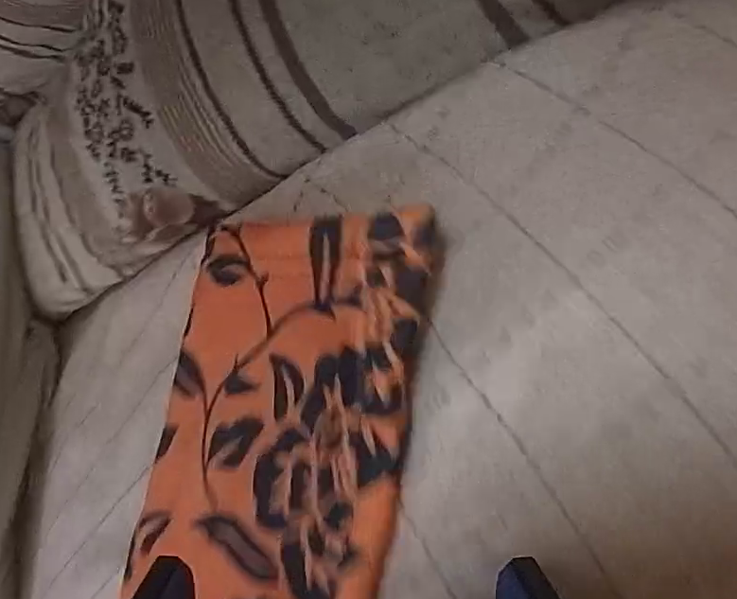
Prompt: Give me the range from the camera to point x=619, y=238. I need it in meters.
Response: 0.134

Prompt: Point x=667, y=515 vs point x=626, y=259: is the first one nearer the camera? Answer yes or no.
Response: yes

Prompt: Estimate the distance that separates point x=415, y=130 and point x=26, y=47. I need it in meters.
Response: 0.270

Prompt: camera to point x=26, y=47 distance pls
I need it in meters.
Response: 0.296

